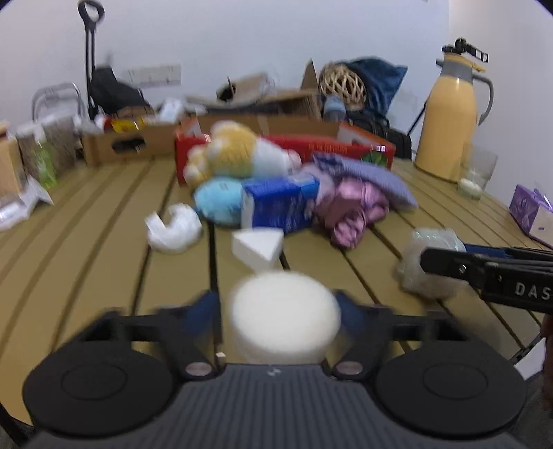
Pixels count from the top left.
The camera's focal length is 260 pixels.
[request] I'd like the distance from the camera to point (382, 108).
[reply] 0.892 metres.
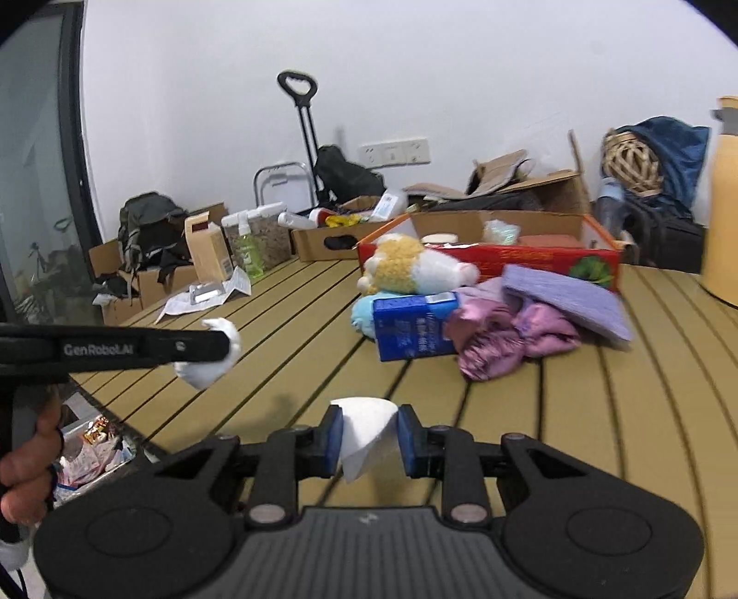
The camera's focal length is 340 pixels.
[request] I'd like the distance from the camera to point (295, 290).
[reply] 0.534 metres.
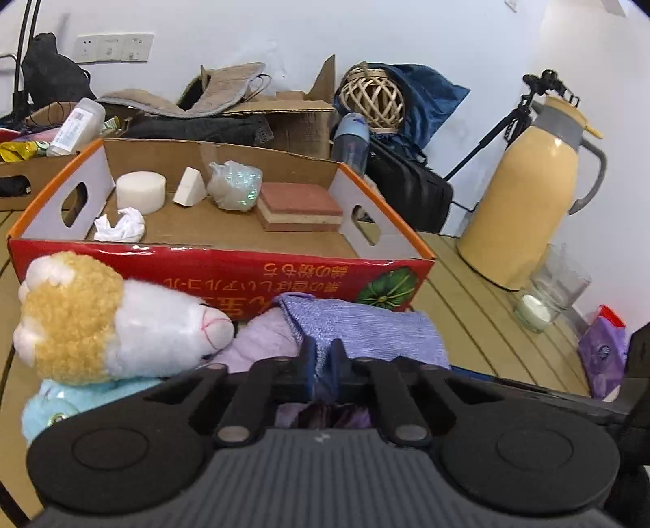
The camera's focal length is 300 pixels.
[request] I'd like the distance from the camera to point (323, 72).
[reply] 0.551 metres.
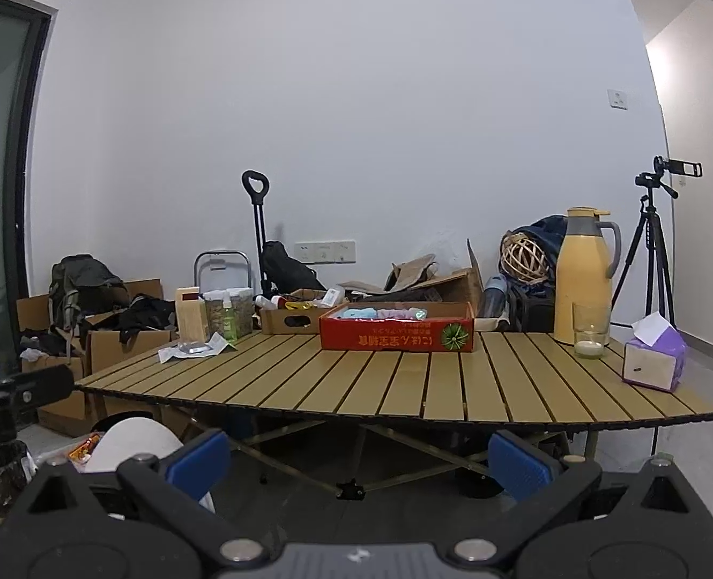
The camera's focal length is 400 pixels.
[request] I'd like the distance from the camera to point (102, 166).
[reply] 1.833 metres.
